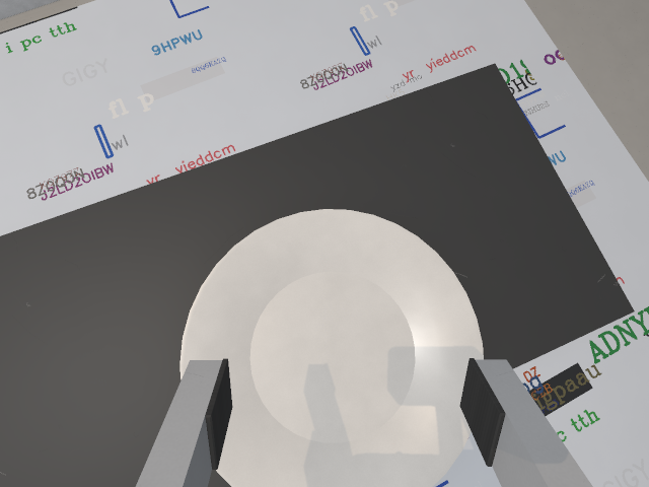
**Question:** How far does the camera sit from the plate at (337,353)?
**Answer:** 29.1 cm.

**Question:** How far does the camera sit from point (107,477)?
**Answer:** 26.9 cm.

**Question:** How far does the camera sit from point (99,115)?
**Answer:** 32.9 cm.

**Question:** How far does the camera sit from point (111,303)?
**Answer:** 29.4 cm.

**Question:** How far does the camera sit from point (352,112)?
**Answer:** 34.3 cm.

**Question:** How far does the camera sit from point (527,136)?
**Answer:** 34.5 cm.

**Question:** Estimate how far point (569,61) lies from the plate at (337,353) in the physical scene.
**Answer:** 141.8 cm.

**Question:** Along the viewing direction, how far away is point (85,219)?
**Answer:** 30.7 cm.

